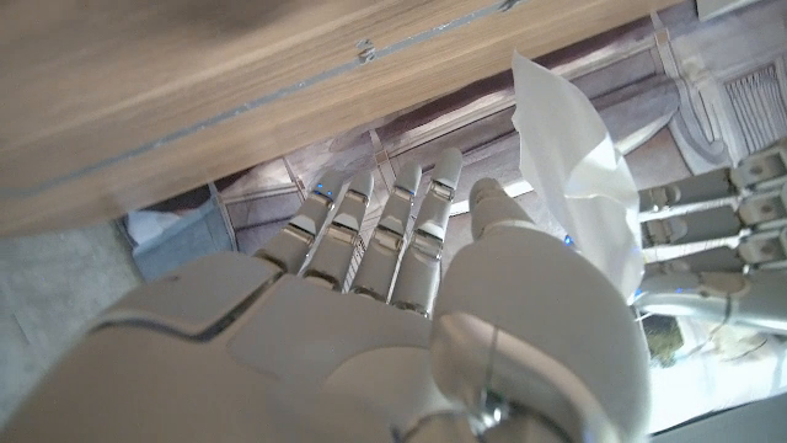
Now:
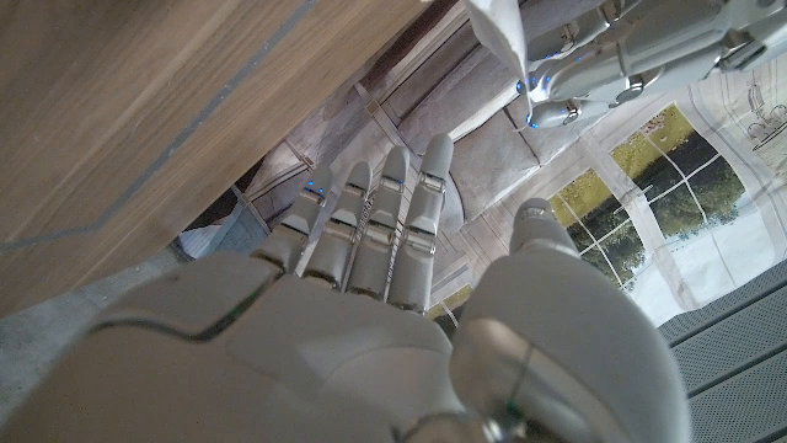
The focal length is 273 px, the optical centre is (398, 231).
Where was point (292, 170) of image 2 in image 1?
[280, 188]
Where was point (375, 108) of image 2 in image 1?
[383, 160]
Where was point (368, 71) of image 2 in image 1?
[386, 123]
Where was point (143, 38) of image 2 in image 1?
[176, 48]
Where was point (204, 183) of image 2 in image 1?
[181, 176]
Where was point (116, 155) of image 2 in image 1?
[90, 136]
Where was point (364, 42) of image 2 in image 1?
[392, 101]
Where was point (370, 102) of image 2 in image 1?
[380, 152]
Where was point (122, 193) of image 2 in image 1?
[79, 169]
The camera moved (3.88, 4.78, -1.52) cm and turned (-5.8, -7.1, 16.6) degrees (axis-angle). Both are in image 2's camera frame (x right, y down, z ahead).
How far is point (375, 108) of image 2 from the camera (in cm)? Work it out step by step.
Same point in image 1: (383, 160)
Lens distortion: small, but non-square pixels can throw off triangulation
Depth by eye ≈ 56.8 cm
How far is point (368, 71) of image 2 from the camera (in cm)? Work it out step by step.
Same point in image 1: (386, 123)
Lens distortion: small, but non-square pixels can throw off triangulation
Depth by eye ≈ 56.6 cm
